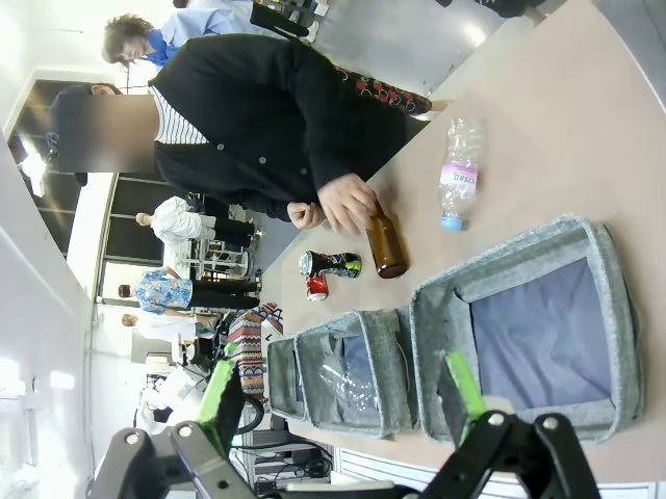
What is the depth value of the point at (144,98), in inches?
29.0 inches
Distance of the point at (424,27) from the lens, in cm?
189.9 centimetres
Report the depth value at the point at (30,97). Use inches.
140.8 inches
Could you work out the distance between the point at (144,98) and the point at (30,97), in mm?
4995 millimetres
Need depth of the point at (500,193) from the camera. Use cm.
49.3 centimetres
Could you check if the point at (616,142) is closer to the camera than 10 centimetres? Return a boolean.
false
